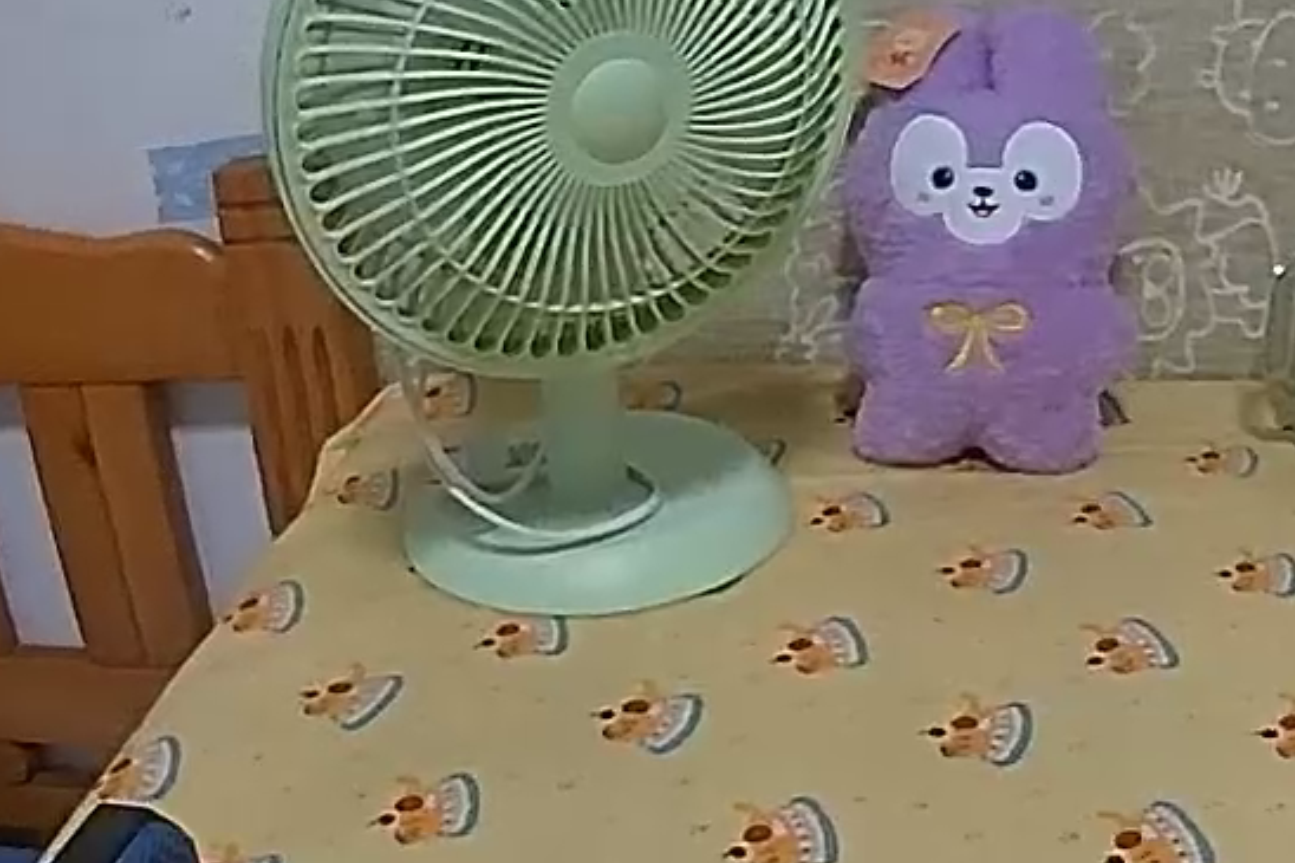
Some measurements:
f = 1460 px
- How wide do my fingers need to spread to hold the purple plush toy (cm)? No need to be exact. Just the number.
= 12
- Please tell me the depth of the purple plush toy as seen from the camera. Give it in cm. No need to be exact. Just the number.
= 68
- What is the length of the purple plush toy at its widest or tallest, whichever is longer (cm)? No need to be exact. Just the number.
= 22
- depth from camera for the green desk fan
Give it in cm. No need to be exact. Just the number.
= 46
